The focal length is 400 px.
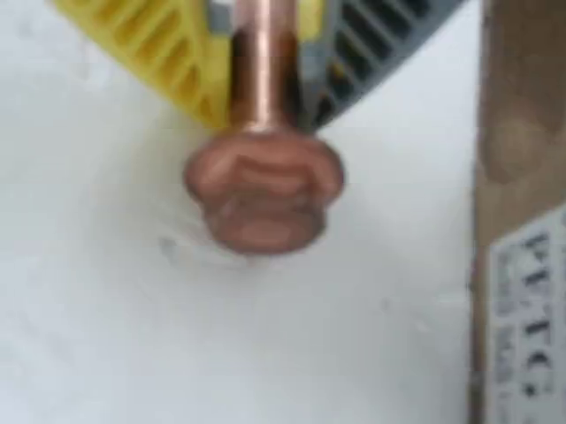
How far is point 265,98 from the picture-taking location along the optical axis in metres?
0.086

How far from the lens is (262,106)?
3.37 inches

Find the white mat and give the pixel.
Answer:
[106, 336]

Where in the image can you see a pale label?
(531, 318)

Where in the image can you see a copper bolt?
(263, 190)
